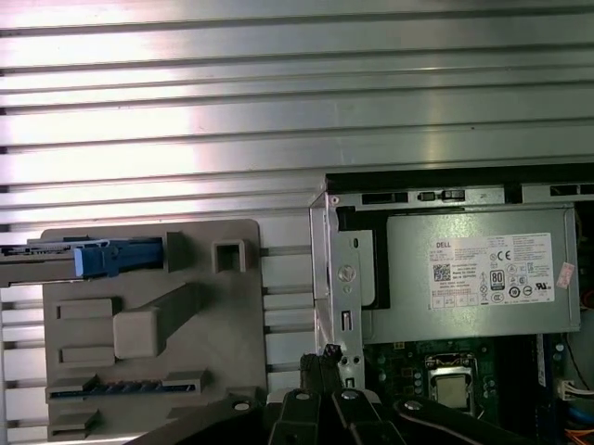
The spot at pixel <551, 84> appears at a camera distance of 38.4 centimetres.
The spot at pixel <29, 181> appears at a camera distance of 37.1 centimetres.
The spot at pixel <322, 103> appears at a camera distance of 37.9 centimetres.
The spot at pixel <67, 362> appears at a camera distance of 35.2 centimetres.
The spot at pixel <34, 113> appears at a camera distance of 37.3 centimetres.
